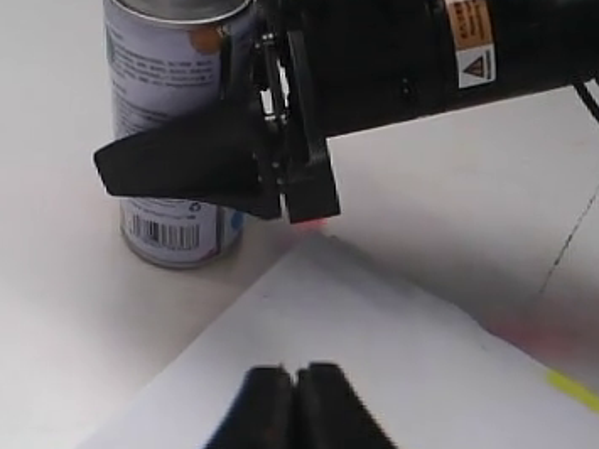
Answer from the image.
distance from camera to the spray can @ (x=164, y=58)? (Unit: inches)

12.7 in

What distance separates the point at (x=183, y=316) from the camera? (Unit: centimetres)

38.6 cm

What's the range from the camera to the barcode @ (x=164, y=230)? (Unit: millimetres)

388 mm

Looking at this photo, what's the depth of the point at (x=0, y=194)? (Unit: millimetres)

421 mm

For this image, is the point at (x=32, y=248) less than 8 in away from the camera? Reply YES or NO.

NO

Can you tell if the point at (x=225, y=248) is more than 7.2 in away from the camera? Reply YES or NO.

YES

